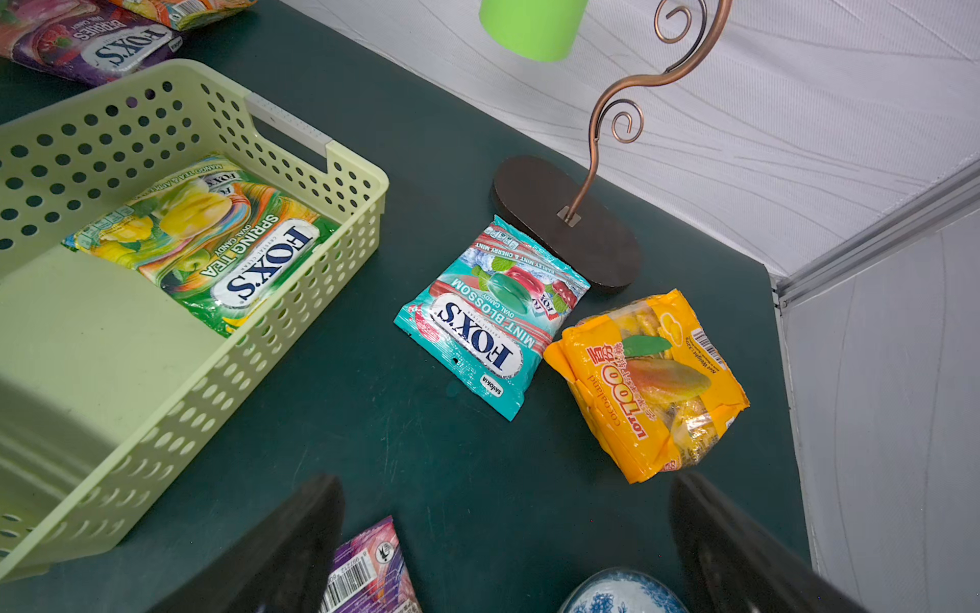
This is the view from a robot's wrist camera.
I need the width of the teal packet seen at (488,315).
12.6 centimeters

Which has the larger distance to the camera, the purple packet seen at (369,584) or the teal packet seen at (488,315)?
the teal packet

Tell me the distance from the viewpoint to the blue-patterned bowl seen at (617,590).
24.3 centimeters

